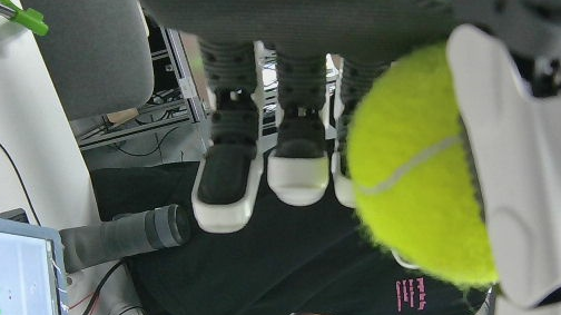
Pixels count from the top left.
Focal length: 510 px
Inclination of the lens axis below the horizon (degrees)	8°
